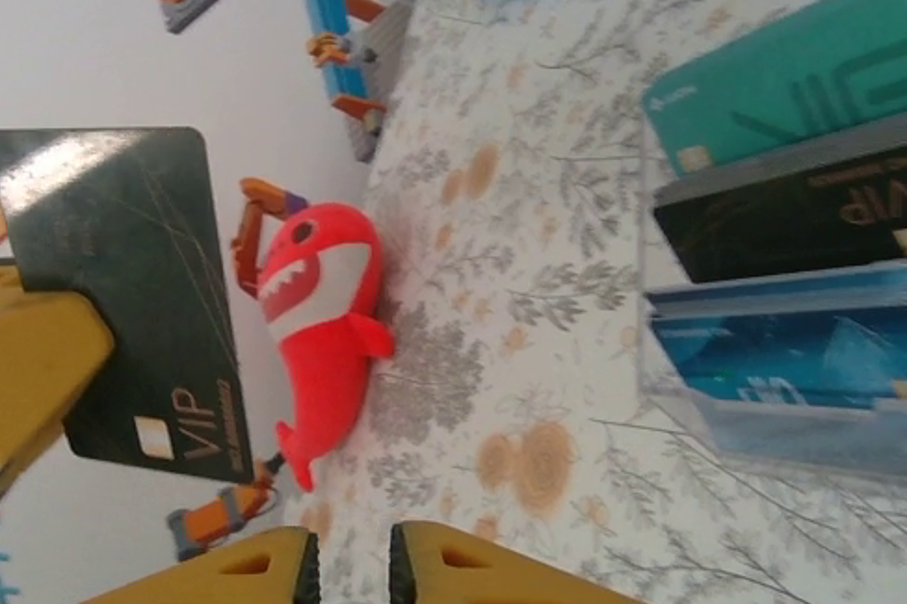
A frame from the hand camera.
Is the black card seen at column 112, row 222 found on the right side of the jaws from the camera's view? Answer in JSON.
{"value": false}
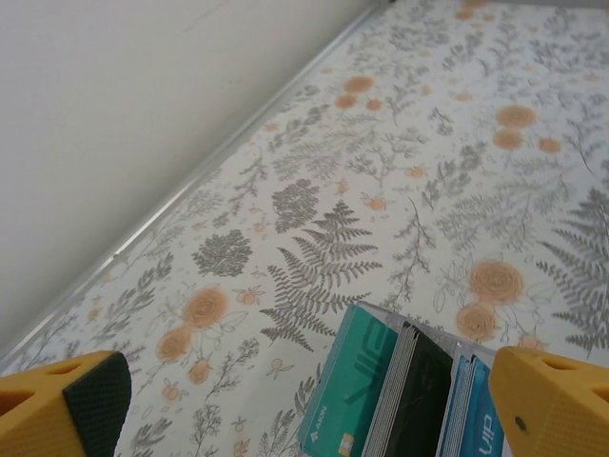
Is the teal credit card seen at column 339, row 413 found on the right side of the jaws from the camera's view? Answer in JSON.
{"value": true}
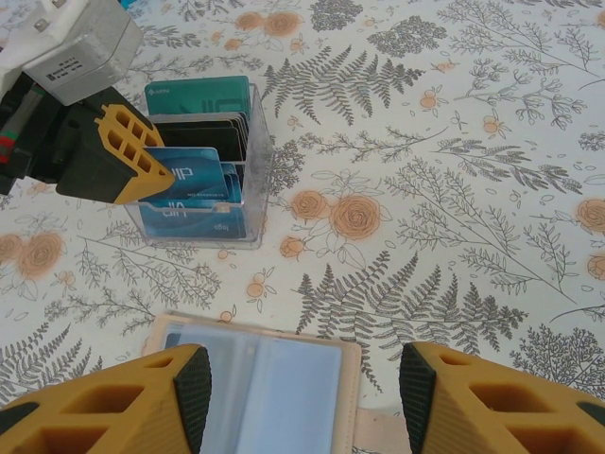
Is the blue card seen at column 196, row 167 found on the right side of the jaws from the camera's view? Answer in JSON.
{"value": false}
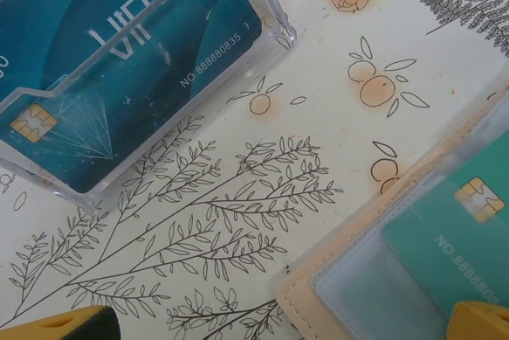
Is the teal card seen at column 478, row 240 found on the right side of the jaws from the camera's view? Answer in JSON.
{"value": true}
